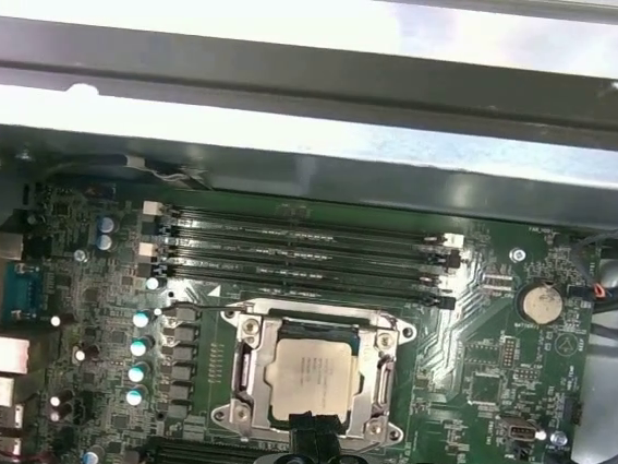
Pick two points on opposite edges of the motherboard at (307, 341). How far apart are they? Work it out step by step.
Physical span ≈ 28.8 cm
Edge pixels: (58, 352), (587, 329)
Span in pixels = sqrt((587 - 58)^2 + (352 - 329)^2) = 529 px
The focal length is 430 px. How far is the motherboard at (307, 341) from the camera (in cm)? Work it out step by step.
Depth = focal length * physical span / span in pixels = 430 * 28.8 / 529 = 23.4 cm
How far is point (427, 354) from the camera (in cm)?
23.2
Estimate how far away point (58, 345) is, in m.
0.234
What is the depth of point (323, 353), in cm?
22.4
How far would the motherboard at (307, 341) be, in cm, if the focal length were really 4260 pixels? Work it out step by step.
Depth = focal length * physical span / span in pixels = 4260 * 28.8 / 529 = 231.9 cm
